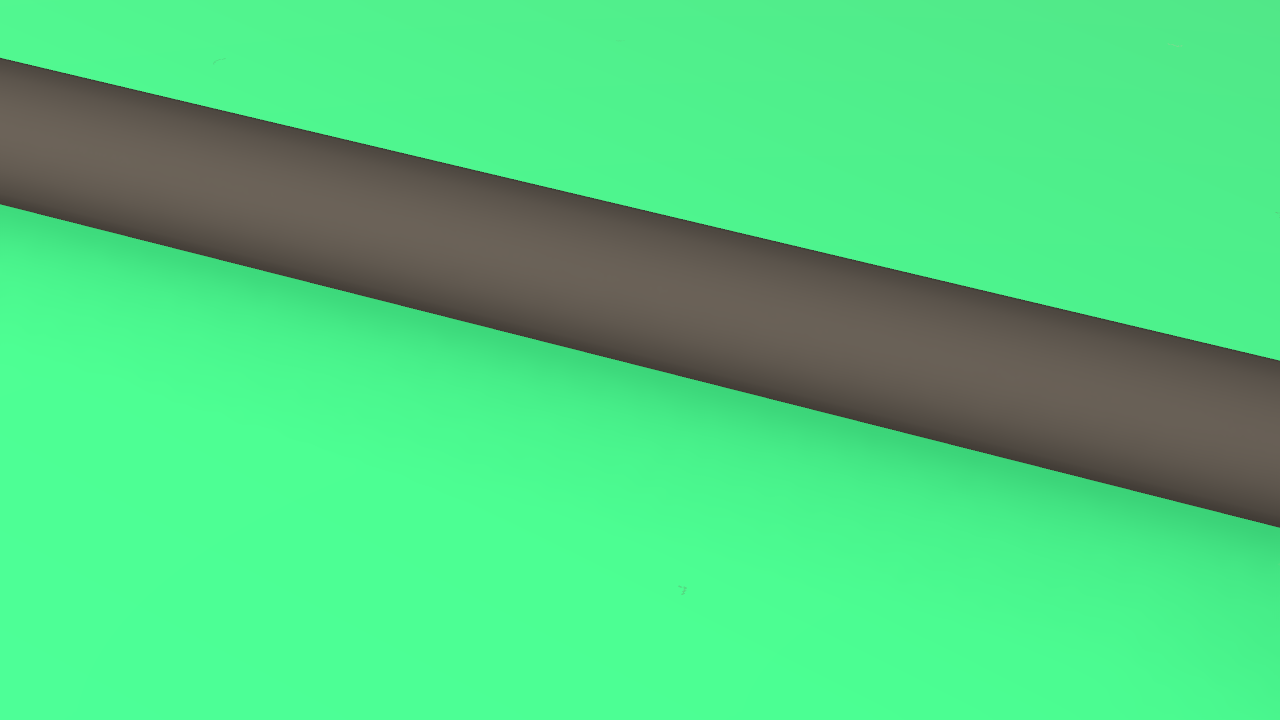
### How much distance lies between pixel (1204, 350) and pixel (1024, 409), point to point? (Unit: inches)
1.1 inches.

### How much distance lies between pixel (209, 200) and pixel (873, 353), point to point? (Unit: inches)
4.6 inches.

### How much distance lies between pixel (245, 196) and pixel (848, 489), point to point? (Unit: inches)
4.5 inches.

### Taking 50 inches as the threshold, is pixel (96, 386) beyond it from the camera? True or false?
False.

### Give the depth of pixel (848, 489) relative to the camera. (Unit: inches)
20.2 inches.

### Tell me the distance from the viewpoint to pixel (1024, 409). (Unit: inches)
19.9 inches.

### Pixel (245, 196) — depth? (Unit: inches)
21.5 inches.

